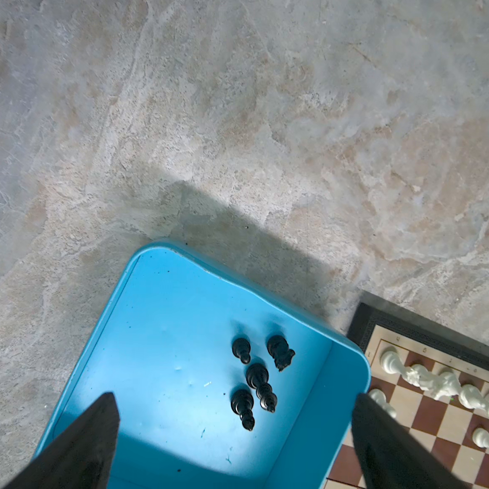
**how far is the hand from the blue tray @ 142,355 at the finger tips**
157 mm

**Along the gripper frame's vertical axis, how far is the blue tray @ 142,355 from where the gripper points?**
down by 90 mm

